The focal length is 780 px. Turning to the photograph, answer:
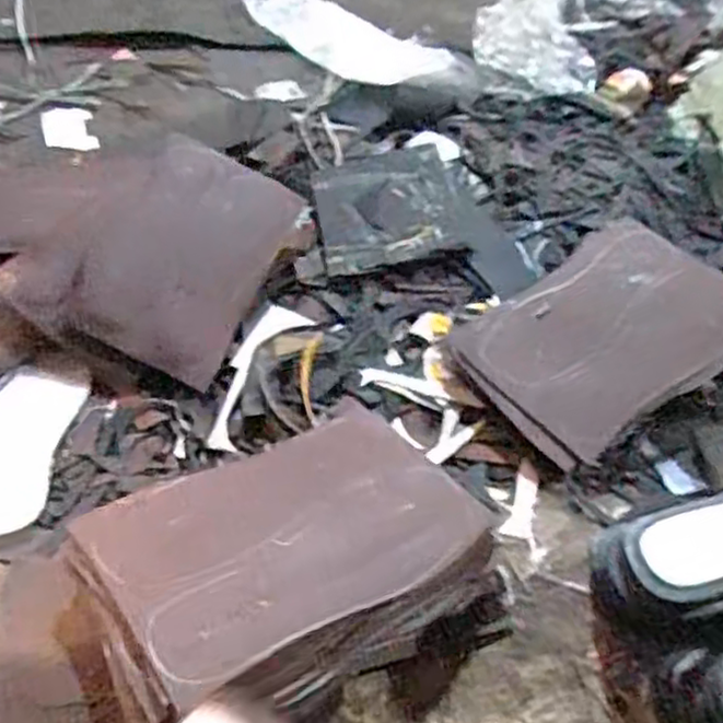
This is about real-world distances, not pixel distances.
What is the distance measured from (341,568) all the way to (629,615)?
0.761 feet

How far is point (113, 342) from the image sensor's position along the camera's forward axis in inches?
30.95

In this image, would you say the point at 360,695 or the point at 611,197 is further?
the point at 611,197

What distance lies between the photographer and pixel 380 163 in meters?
0.972

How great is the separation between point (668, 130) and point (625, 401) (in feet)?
1.626

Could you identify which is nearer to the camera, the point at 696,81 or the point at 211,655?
the point at 211,655

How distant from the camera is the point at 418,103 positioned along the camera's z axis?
1066 millimetres

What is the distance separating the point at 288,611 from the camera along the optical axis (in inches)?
20.26

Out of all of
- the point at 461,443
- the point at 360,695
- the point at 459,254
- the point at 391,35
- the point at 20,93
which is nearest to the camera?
the point at 360,695

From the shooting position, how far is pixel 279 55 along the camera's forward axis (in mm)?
1191

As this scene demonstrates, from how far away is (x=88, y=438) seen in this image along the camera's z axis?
2.438 ft

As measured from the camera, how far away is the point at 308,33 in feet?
4.194

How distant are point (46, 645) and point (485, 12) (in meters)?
0.973

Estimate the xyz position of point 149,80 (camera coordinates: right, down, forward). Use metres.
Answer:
(-0.307, -0.408, 1.130)

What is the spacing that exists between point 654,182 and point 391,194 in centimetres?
33.1

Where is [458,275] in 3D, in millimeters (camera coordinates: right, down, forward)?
(111, -98, 876)

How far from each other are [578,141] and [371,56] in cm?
41.2

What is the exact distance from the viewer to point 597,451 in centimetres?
71.9

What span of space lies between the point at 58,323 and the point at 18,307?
0.046 meters

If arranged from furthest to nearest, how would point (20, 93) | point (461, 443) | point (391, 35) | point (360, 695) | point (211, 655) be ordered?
1. point (391, 35)
2. point (20, 93)
3. point (461, 443)
4. point (360, 695)
5. point (211, 655)

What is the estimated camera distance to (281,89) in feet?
3.737

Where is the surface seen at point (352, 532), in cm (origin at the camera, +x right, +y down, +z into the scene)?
(-0.6, 12.4, 56.9)

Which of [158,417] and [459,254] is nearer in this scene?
[158,417]
